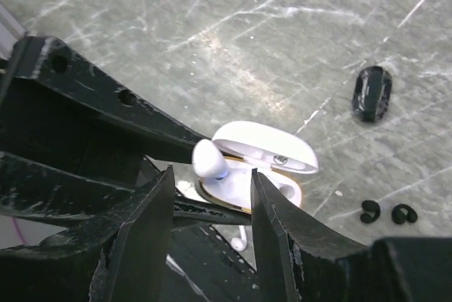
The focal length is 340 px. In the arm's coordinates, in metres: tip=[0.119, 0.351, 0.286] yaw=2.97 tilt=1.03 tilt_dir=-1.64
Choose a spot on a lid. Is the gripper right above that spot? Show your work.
Lid: at (279, 149)
Spot straight below the gripper: (212, 179)
Error right in the picture ≈ 0.029 m
Error up in the picture ≈ 0.013 m
Picture right, in the arm's axes = (cos(yaw), sin(yaw)) = (cos(2.97), sin(2.97)) = (-0.985, 0.171)
Picture up, in the arm's axes = (-sin(yaw), cos(yaw)) = (-0.171, -0.985)
Move = error right × picture right + error up × picture up = 0.029 × (-0.985, 0.171) + 0.013 × (-0.171, -0.985) = (-0.031, -0.008) m
New position = tip + move = (0.119, 0.351) + (-0.031, -0.008) = (0.088, 0.343) m
Distance to move = √((-0.031)² + (-0.008)²) = 0.032 m
Lined up (within 0.02 m)? 0.032 ≥ 0.02, so no
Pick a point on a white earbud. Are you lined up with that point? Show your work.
White earbud: at (209, 162)
Spot straight below the gripper: (212, 179)
Error right in the picture ≈ 0.000 m
Error up in the picture ≈ 0.007 m
Picture right, in the arm's axes = (cos(yaw), sin(yaw)) = (cos(2.97), sin(2.97)) = (-0.985, 0.171)
Picture up, in the arm's axes = (-sin(yaw), cos(yaw)) = (-0.171, -0.985)
Move = error right × picture right + error up × picture up = 0.000 × (-0.985, 0.171) + 0.007 × (-0.171, -0.985) = (-0.001, -0.007) m
New position = tip + move = (0.119, 0.351) + (-0.001, -0.007) = (0.118, 0.344) m
Distance to move = √((-0.001)² + (-0.007)²) = 0.007 m
Lined up (within 0.02 m)? 0.007 < 0.02, so yes
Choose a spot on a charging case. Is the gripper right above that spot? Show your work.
Charging case: at (259, 147)
Spot straight below the gripper: (212, 179)
Error right in the picture ≈ 0.021 m
Error up in the picture ≈ 0.014 m
Picture right, in the arm's axes = (cos(yaw), sin(yaw)) = (cos(2.97), sin(2.97)) = (-0.985, 0.171)
Picture up, in the arm's axes = (-sin(yaw), cos(yaw)) = (-0.171, -0.985)
Move = error right × picture right + error up × picture up = 0.021 × (-0.985, 0.171) + 0.014 × (-0.171, -0.985) = (-0.023, -0.010) m
New position = tip + move = (0.119, 0.351) + (-0.023, -0.010) = (0.096, 0.341) m
Distance to move = √((-0.023)² + (-0.010)²) = 0.025 m
Lined up (within 0.02 m)? 0.025 ≥ 0.02, so no
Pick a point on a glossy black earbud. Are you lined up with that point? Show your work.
Glossy black earbud: at (369, 206)
Spot straight below the gripper: (212, 179)
Error right in the picture ≈ 0.126 m
Error up in the picture ≈ -0.025 m
Picture right, in the arm's axes = (cos(yaw), sin(yaw)) = (cos(2.97), sin(2.97)) = (-0.985, 0.171)
Picture up, in the arm's axes = (-sin(yaw), cos(yaw)) = (-0.171, -0.985)
Move = error right × picture right + error up × picture up = 0.126 × (-0.985, 0.171) + (-0.025) × (-0.171, -0.985) = (-0.120, 0.046) m
New position = tip + move = (0.119, 0.351) + (-0.120, 0.046) = (-0.001, 0.397) m
Distance to move = √((-0.120)² + 0.046²) = 0.129 m
Lined up (within 0.02 m)? 0.129 ≥ 0.02, so no
